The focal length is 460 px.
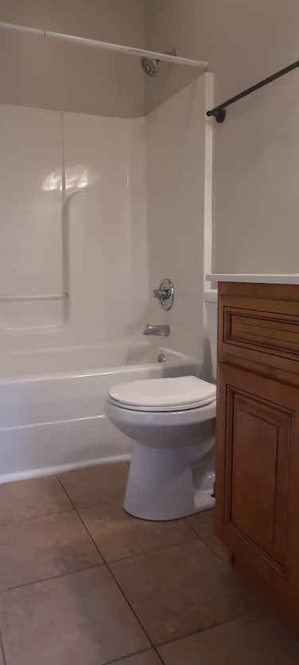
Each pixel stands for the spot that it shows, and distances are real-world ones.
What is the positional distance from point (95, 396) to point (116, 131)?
160 cm

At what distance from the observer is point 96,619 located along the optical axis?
1186 millimetres

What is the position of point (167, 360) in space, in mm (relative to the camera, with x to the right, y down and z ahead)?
(87, 138, 2348)

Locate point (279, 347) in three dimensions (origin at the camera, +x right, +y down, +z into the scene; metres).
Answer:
(0.29, 0.03, 1.06)

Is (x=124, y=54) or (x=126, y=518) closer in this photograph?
(x=126, y=518)

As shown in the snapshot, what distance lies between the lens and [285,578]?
1083 mm

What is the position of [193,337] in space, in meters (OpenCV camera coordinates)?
(0.20, 0.02, 2.21)

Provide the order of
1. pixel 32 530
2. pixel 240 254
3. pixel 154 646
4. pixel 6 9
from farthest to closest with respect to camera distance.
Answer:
1. pixel 6 9
2. pixel 240 254
3. pixel 32 530
4. pixel 154 646

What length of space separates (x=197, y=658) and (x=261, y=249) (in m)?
1.32

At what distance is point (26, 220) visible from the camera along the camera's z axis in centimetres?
251

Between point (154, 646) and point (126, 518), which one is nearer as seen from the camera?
point (154, 646)

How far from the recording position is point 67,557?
144 cm

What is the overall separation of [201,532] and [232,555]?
228 mm

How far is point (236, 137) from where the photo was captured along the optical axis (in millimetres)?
1891

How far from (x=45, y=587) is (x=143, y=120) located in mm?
2425

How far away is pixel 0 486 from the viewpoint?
1.88 metres

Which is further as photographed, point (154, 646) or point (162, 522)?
point (162, 522)

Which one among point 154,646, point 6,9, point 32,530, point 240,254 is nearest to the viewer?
point 154,646

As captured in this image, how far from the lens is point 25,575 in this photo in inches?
53.1

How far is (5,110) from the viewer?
2397mm

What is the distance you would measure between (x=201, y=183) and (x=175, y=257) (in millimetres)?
421

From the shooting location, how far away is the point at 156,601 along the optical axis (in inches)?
49.5

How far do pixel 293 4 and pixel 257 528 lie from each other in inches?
65.3
